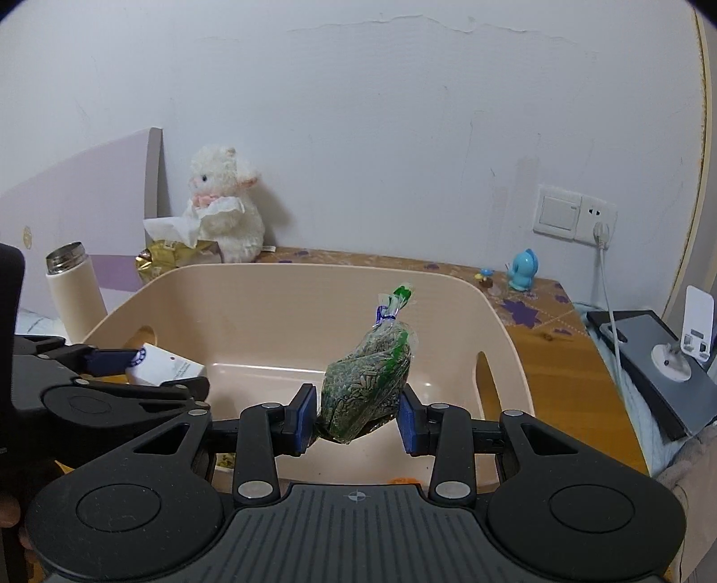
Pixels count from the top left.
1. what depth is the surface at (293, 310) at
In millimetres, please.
316 mm
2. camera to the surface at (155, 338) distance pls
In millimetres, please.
280 mm
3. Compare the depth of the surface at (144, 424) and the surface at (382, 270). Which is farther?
The surface at (382, 270)
